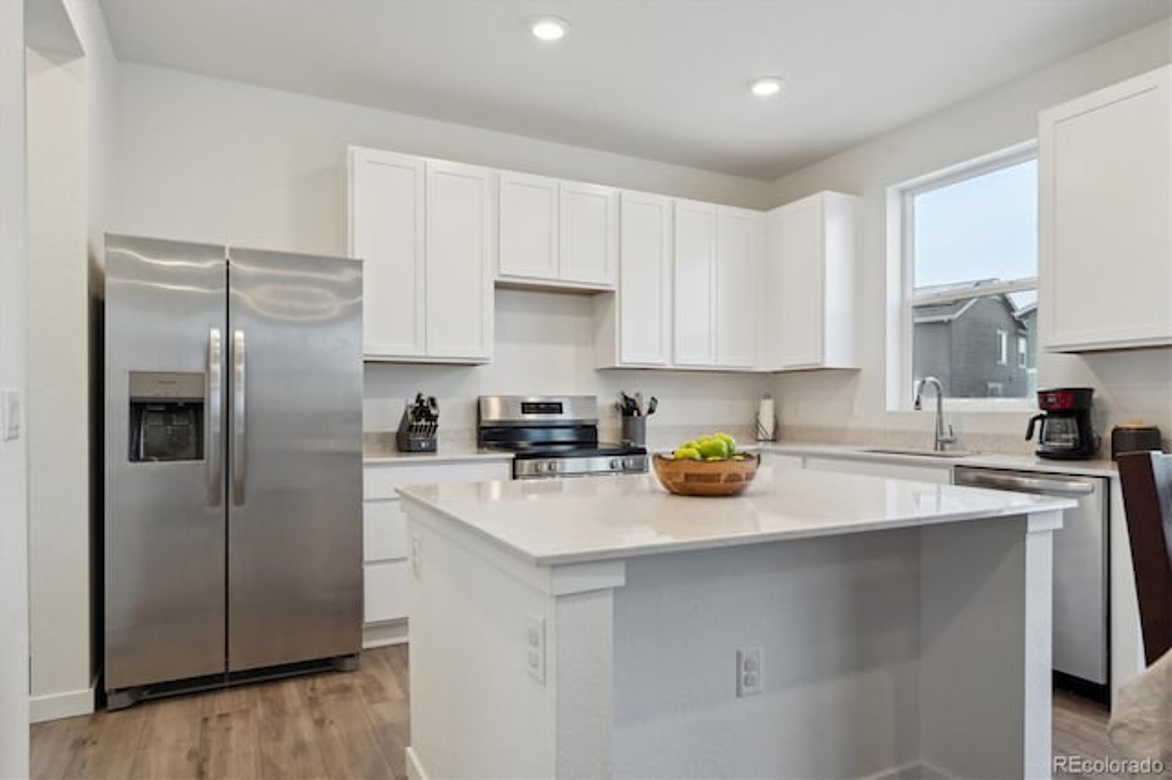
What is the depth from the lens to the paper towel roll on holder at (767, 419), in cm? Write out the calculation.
Opposite edges: (766, 396), (766, 442)
Real span across the line of sight: about 31.5 cm
Apparent span = 442 - 396 = 46 px
Focal length: about 720 px
Distance from the camera = focal length * real span / apparent span = 720 * 31.5 / 46 = 493.0 cm
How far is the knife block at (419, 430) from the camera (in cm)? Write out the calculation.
Opposite edges: (395, 432), (437, 432)
Real span across the line of sight: about 21.3 cm
Apparent span = 437 - 395 = 42 px
Distance from the camera = focal length * real span / apparent span = 720 * 21.3 / 42 = 365.1 cm
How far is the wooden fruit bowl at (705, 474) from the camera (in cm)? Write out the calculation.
Opposite edges: (653, 469), (758, 469)
Real span across the line of sight: about 27.4 cm
Apparent span = 758 - 653 = 105 px
Distance from the camera = focal length * real span / apparent span = 720 * 27.4 / 105 = 187.9 cm
